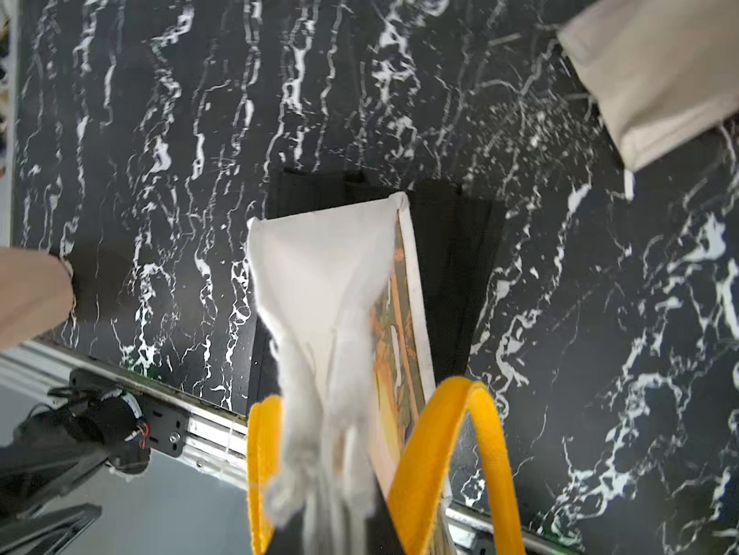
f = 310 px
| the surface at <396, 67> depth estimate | 13.4 inches. |
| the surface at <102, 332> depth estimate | 16.5 inches. |
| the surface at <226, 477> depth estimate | 16.8 inches. |
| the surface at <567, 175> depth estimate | 13.4 inches. |
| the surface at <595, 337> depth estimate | 14.1 inches. |
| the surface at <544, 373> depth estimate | 14.5 inches. |
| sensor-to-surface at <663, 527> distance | 14.9 inches. |
